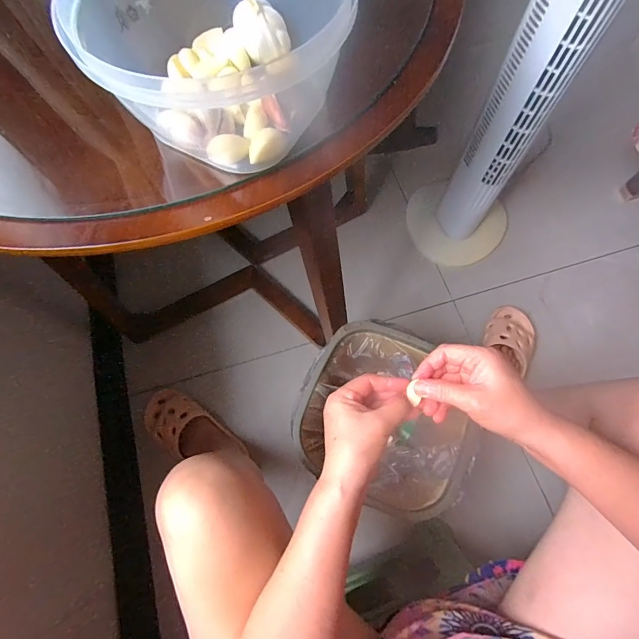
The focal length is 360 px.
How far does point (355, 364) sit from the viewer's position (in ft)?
1.92

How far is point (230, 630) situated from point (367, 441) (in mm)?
180

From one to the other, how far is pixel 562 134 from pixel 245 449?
3.837 ft

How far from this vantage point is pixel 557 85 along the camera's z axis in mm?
495

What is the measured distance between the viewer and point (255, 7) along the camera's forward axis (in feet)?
0.75

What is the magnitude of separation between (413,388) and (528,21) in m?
0.52

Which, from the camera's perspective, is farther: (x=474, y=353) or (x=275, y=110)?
(x=474, y=353)

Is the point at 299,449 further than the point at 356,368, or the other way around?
the point at 356,368

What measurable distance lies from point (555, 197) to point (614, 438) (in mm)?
898

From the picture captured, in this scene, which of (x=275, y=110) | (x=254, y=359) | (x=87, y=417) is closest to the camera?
(x=275, y=110)

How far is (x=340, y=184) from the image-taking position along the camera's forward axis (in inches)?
33.91

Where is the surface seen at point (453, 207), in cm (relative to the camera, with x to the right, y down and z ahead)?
(30.5, -25.6, 81.3)

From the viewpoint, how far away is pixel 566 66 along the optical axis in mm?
471

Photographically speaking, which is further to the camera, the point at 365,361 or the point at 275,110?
the point at 365,361

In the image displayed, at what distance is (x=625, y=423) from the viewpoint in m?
0.35

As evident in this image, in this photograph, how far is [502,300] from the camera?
855mm

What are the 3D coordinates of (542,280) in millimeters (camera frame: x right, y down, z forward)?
(554, -96, 888)

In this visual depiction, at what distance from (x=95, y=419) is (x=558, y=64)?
94.1cm

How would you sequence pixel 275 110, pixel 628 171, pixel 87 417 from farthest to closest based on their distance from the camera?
pixel 628 171 → pixel 87 417 → pixel 275 110

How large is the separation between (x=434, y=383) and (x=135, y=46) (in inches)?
13.49

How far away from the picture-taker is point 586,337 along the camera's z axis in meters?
0.89

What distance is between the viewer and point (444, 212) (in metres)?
0.85

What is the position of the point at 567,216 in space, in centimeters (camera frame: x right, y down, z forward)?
(70.5, -29.3, 101.4)
